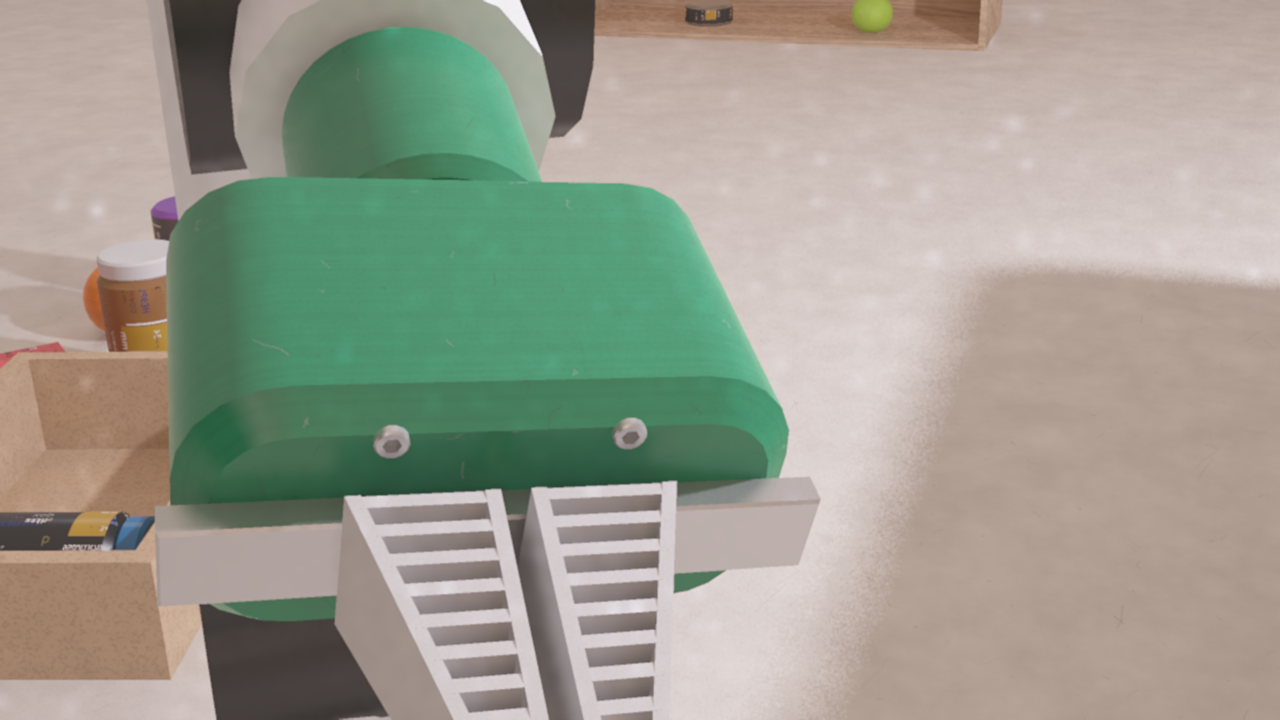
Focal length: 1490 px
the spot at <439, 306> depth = 0.22 m.
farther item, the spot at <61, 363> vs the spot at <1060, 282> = The spot at <1060, 282>.
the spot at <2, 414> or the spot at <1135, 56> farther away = The spot at <1135, 56>.
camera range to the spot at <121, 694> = 0.82 m.
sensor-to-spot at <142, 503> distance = 1.02 m.
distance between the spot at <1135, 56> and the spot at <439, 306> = 2.32 m.
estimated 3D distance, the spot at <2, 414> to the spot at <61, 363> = 0.06 m.
